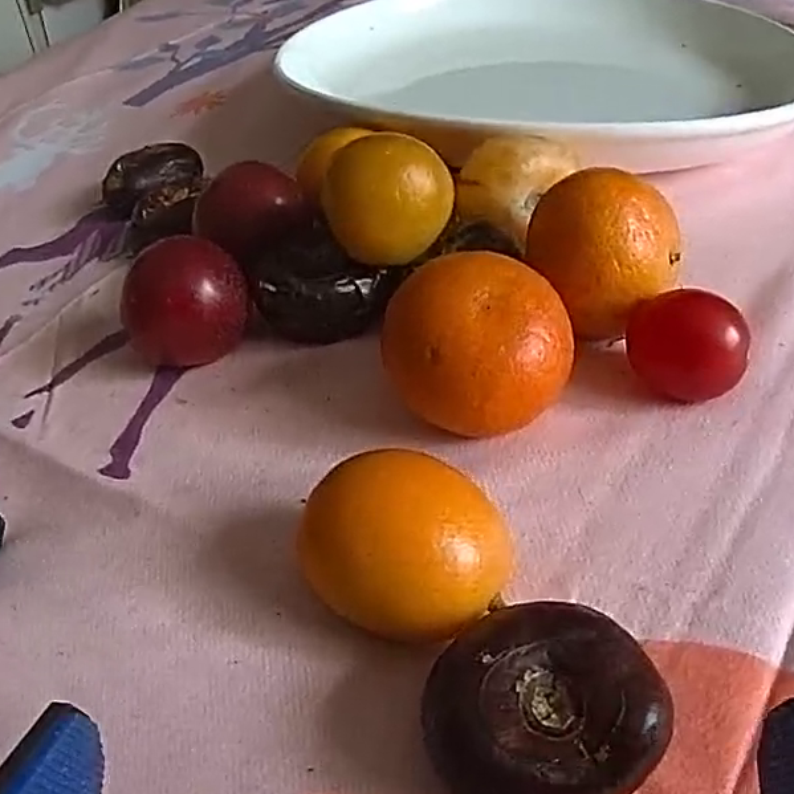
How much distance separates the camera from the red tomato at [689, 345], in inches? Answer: about 7.5 inches
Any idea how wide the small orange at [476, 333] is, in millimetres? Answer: about 44 millimetres
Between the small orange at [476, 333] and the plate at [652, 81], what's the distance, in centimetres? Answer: about 26.2 centimetres
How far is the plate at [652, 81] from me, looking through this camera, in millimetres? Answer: about 359 millimetres
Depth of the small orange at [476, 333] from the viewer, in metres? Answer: about 0.179 metres
